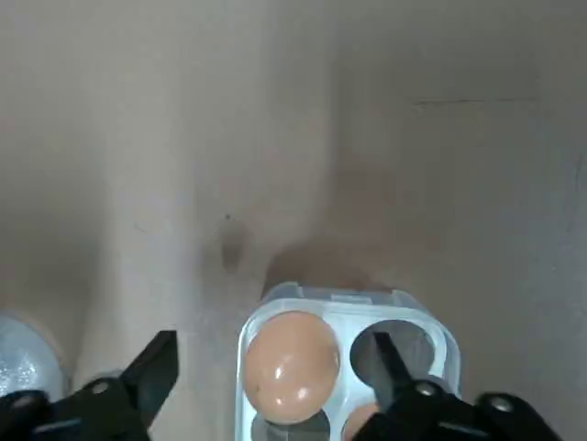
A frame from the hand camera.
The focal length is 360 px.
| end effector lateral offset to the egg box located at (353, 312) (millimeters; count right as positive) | +36 |
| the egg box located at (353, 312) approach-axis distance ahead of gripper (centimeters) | 1.4 |
